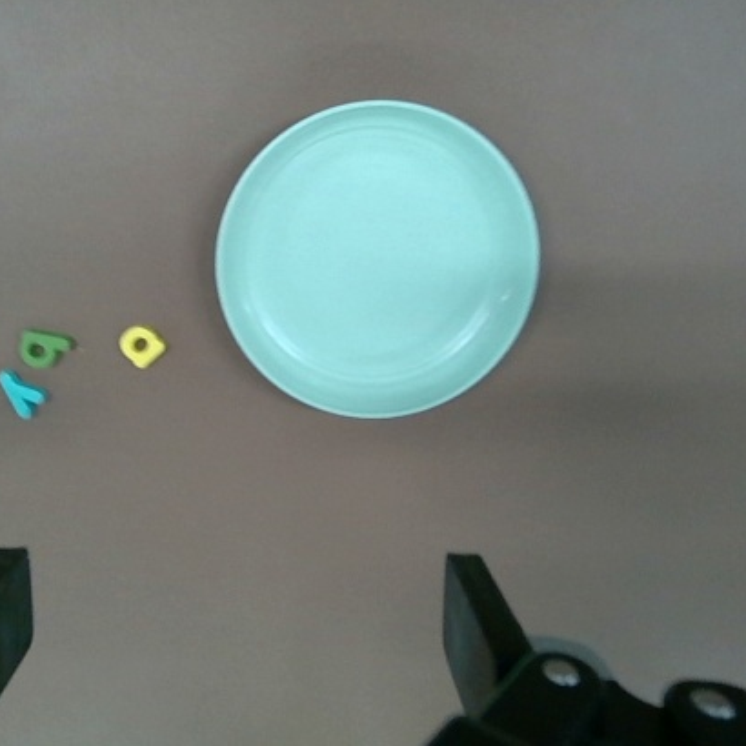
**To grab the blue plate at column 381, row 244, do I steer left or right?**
With respect to the fingers, the blue plate at column 381, row 244 is located on the right.

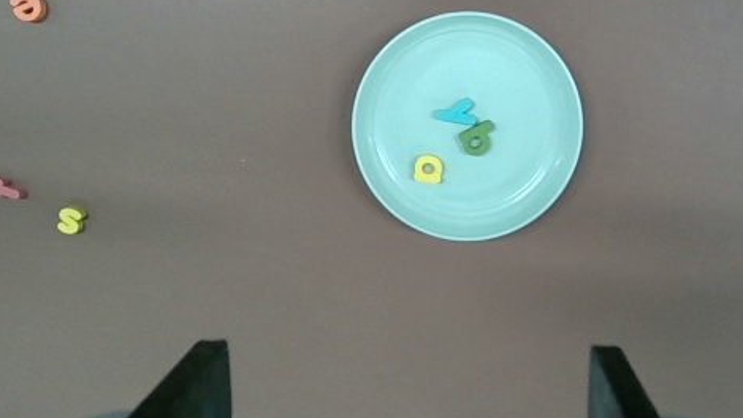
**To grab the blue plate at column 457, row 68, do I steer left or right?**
With respect to the fingers, the blue plate at column 457, row 68 is located on the right.

